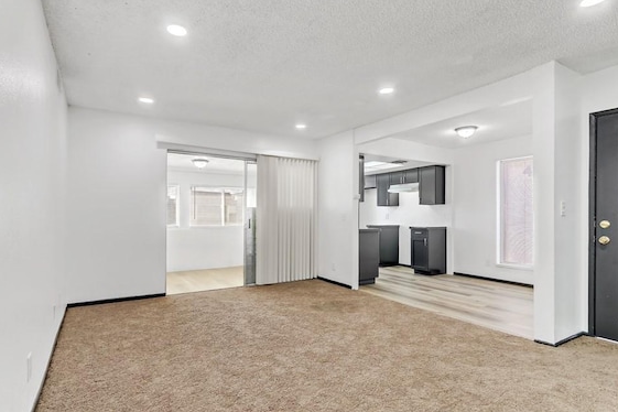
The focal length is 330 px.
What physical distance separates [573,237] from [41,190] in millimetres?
4497

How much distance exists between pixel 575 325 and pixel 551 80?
2298 millimetres

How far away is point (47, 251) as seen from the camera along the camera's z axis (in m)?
2.48

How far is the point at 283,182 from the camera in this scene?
18.9ft

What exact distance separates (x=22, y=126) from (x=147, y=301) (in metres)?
3.25

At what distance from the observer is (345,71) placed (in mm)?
3302

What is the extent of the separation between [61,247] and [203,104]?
2292 mm

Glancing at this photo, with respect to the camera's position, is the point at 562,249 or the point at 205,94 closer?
the point at 562,249

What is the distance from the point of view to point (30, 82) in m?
1.90

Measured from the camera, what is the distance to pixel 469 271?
6.54 meters

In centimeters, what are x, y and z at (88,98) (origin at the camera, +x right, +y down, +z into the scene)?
(-262, -127, 390)

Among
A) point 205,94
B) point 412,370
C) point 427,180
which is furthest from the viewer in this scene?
point 427,180

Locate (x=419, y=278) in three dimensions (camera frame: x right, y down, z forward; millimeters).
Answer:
(2093, 1385, 6437)

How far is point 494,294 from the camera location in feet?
16.6

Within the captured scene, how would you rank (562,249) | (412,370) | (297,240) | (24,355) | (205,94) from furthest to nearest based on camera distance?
(297,240)
(205,94)
(562,249)
(412,370)
(24,355)

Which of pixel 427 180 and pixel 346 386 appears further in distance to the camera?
pixel 427 180

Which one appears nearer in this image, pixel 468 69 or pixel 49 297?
pixel 49 297

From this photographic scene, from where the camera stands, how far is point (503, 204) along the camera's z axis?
616 cm

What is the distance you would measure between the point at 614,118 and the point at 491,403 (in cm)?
288

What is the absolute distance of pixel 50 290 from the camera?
2556mm

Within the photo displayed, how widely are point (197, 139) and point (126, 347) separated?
3.15 m

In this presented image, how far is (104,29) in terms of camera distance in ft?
8.13

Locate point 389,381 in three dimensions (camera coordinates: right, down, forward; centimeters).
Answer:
(55, 121, 228)
